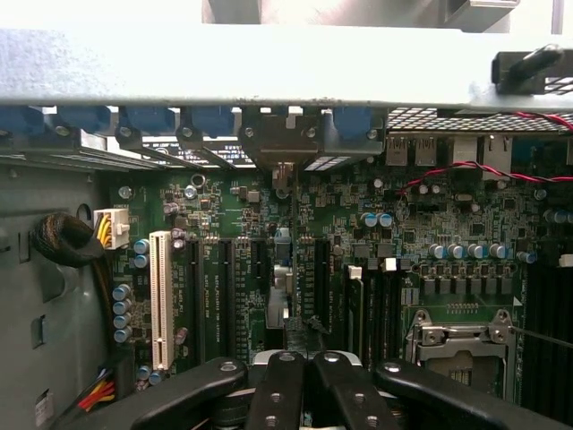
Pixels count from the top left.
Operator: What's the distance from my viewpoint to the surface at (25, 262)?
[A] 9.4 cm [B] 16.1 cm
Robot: B
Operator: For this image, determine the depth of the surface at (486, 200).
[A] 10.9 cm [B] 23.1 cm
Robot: B
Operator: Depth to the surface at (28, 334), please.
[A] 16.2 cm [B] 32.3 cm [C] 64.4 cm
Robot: A
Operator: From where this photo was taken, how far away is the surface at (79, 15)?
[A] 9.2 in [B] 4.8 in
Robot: A
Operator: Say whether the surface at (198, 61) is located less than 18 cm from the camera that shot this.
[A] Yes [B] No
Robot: A
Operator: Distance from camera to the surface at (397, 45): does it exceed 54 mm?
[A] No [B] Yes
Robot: B
